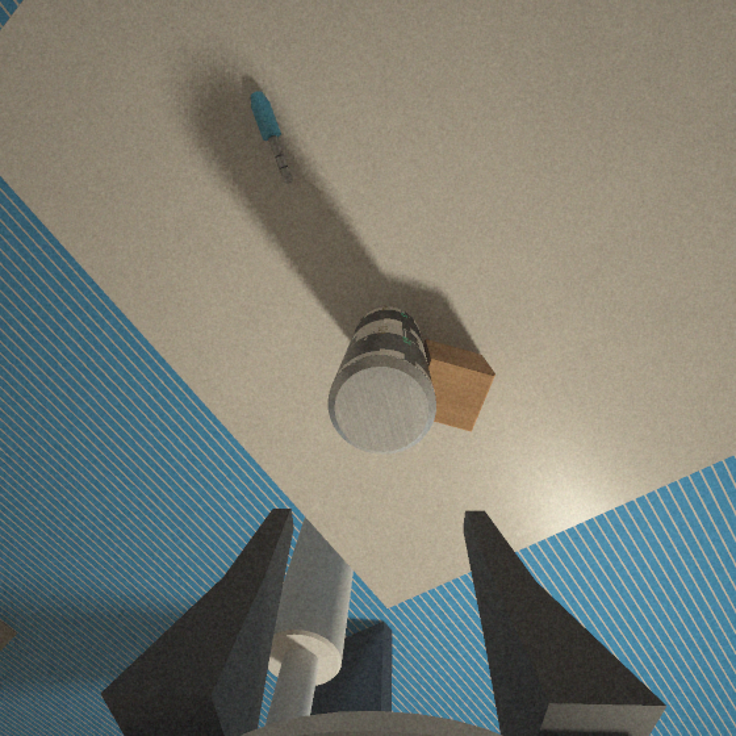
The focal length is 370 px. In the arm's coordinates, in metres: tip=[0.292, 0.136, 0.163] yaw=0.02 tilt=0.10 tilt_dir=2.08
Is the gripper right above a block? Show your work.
Block: pixel (458, 383)
Where the gripper would land: (383, 424)
Error right in the picture ≈ 0.050 m
Error up in the picture ≈ -0.012 m (measured parallel to the ground, though from here the point appears above the landing spot)
Picture right, in the arm's axes = (cos(yaw), sin(yaw)) = (cos(0.02), sin(0.02)) = (1.000, 0.020)
Picture up, in the arm's axes = (-sin(yaw), cos(yaw)) = (-0.020, 1.000)
Move = error right × picture right + error up × picture up = 0.050 × (1.000, 0.020) + (-0.012) × (-0.020, 1.000) = (0.050, -0.011) m
Target = tip + move = (0.292, 0.136) + (0.050, -0.011) = (0.342, 0.125) m
Length of the move = √(0.050² + (-0.011)²) = 0.051 m
Lined up (within 0.02 m)? 0.051 ≥ 0.02, so no
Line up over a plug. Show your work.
Plug: pixel (270, 130)
Where the gripper would land: (383, 424)
Error right in the picture ≈ -0.080 m
Error up in the picture ≈ 0.153 m
Picture right, in the arm's axes = (cos(yaw), sin(yaw)) = (cos(0.02), sin(0.02)) = (1.000, 0.020)
Picture up, in the arm's axes = (-sin(yaw), cos(yaw)) = (-0.020, 1.000)
Move = error right × picture right + error up × picture up = -0.080 × (1.000, 0.020) + 0.153 × (-0.020, 1.000) = (-0.083, 0.151) m
Target = tip + move = (0.292, 0.136) + (-0.083, 0.151) = (0.209, 0.287) m
Length of the move = √((-0.083)² + 0.151²) = 0.172 m
Lined up already (within 0.02 m)? 0.172 ≥ 0.02, so no
